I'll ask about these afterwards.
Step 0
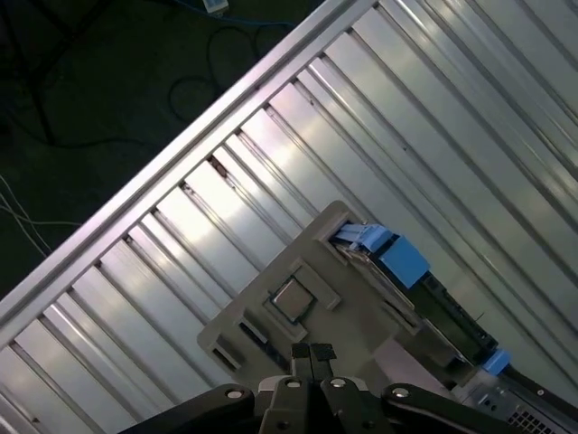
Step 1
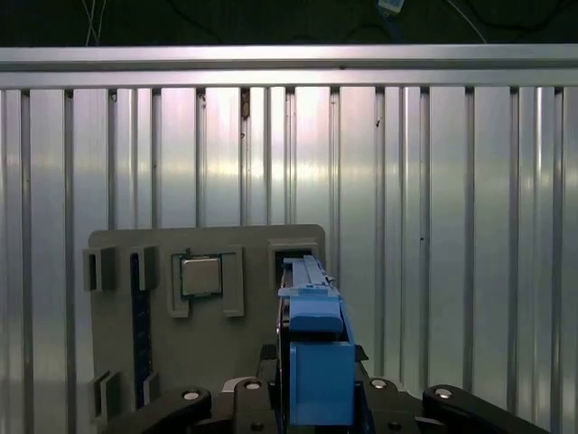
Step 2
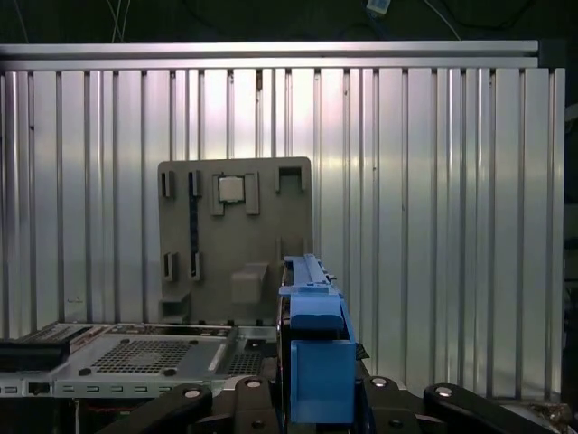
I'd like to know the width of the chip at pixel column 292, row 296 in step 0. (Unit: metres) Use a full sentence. The chip at pixel column 292, row 296 in step 0 is roughly 0.034 m across.
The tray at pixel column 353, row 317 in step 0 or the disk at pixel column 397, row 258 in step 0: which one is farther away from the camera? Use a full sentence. Of the tray at pixel column 353, row 317 in step 0 and the disk at pixel column 397, row 258 in step 0, the one with the larger depth is the tray.
